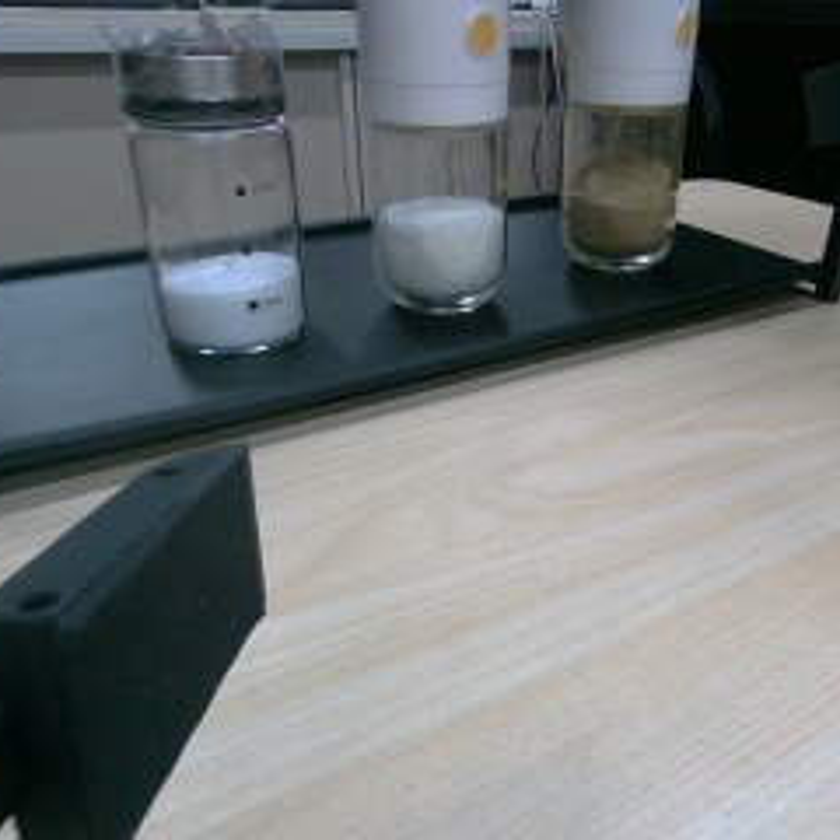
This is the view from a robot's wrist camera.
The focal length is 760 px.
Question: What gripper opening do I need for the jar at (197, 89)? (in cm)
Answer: 5.2 cm

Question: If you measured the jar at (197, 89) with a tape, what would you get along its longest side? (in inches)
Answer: 4.1 in

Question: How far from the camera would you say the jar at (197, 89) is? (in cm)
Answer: 24.9 cm

